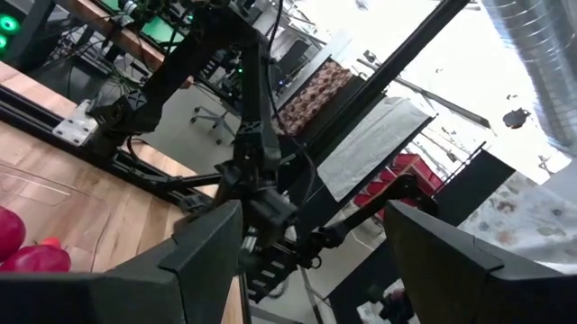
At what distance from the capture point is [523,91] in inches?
101.93

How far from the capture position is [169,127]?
2962 mm

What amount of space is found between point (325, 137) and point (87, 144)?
49.8cm

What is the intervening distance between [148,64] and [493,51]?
334.6 cm

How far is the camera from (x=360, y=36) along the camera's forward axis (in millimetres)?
4360

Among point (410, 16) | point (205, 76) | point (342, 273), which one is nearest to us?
point (205, 76)

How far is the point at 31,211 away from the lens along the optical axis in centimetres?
42.7

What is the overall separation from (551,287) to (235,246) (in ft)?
0.252

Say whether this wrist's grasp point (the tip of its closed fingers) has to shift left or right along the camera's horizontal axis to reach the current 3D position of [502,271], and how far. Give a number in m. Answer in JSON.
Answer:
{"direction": "right", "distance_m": 0.033}

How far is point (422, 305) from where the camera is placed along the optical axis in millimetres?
82

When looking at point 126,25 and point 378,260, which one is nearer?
point 126,25

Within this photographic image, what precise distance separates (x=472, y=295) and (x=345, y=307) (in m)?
2.451

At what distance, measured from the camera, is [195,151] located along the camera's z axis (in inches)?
116.22

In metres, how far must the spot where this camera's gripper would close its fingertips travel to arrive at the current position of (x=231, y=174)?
0.373

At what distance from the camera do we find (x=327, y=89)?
4.146 meters

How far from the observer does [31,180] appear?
0.463 meters

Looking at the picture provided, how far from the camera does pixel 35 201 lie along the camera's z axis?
444 mm

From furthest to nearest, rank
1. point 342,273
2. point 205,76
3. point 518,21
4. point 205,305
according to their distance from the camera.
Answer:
point 342,273, point 518,21, point 205,76, point 205,305

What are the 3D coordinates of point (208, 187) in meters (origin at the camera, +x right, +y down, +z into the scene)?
(-0.227, 0.063, 0.812)

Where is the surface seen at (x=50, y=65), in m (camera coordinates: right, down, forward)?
(-1.681, -0.699, 2.020)

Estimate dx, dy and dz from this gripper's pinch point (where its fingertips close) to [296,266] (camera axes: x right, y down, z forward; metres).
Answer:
(0.007, 0.284, 0.756)

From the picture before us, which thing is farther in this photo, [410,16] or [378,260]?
[410,16]

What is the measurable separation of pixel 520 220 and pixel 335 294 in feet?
4.867

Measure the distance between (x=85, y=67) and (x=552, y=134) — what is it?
161.55 inches

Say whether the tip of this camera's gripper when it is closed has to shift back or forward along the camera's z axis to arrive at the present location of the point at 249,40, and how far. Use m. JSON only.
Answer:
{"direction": "forward", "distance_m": 0.367}

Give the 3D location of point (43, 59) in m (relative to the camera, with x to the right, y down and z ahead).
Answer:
(-1.676, -0.716, 1.963)

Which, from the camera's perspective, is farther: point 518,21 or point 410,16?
point 410,16
